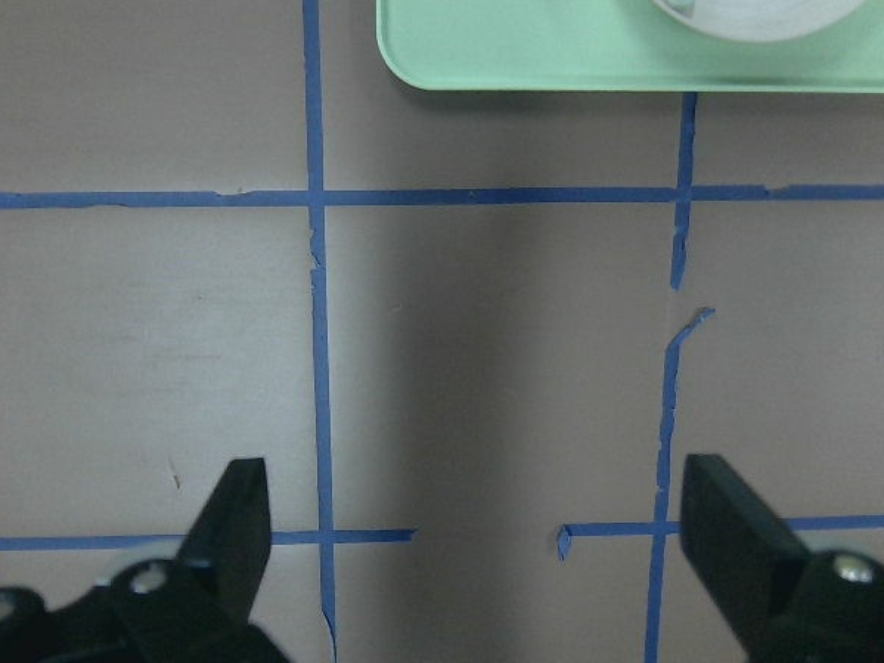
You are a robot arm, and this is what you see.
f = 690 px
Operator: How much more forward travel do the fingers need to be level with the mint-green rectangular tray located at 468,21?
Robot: Approx. 11.8 in.
